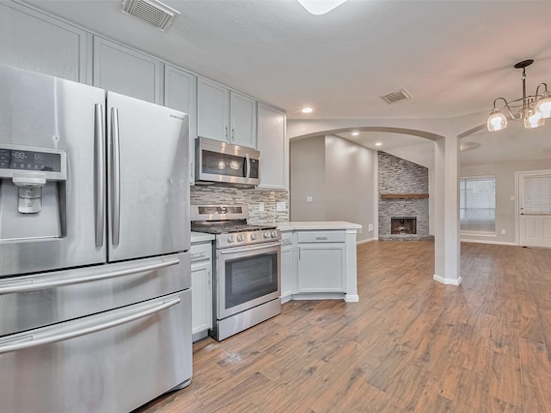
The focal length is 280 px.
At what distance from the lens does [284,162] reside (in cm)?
345

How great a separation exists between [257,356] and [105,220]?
4.62 ft

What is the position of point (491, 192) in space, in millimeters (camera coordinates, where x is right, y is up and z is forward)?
(5902, 369, 7311)

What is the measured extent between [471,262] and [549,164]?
11.8 ft

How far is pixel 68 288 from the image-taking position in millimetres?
1268

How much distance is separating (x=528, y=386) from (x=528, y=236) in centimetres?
683

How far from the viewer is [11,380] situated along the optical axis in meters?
1.15

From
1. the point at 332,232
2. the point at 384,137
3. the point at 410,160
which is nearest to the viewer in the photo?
the point at 332,232

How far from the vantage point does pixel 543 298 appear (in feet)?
10.1

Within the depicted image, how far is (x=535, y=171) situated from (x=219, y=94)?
7760 millimetres

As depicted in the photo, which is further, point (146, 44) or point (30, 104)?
point (146, 44)

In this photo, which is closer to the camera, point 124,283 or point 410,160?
point 124,283

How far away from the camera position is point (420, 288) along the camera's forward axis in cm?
354

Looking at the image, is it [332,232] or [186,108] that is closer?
[186,108]

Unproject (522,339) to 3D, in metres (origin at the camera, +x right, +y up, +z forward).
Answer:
(2.02, -1.08, 2.18)

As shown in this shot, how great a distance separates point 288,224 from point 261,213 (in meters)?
0.38

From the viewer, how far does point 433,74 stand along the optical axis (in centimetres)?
245

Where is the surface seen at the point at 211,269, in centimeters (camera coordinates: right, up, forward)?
(-52, -52, 227)

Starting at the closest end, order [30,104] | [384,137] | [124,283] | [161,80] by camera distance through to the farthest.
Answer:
[30,104]
[124,283]
[161,80]
[384,137]

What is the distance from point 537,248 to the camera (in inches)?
248

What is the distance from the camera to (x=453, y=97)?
117 inches

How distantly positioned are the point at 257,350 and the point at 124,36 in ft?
8.17

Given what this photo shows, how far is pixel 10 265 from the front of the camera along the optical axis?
116 cm
